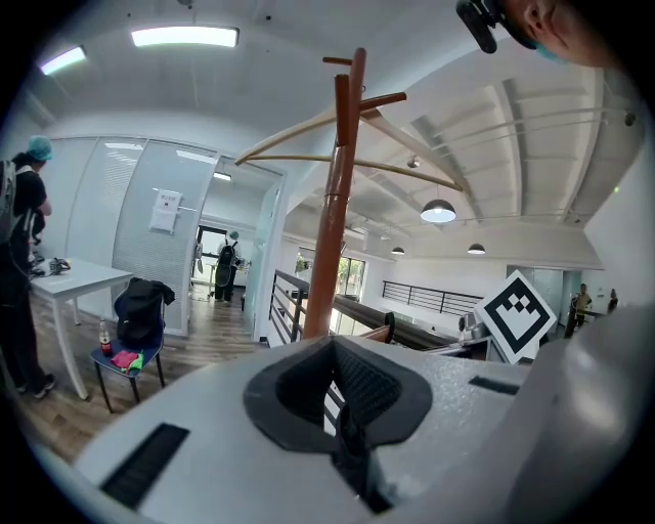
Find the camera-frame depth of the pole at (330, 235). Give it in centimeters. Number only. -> 17.7
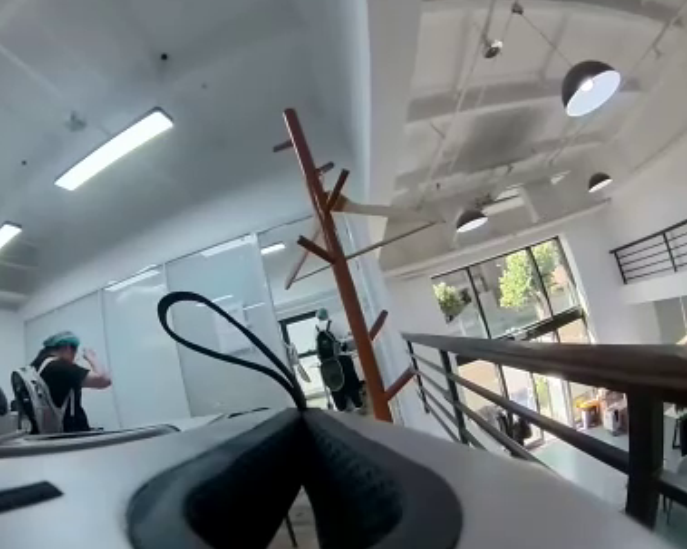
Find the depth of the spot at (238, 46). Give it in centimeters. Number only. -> 188.3
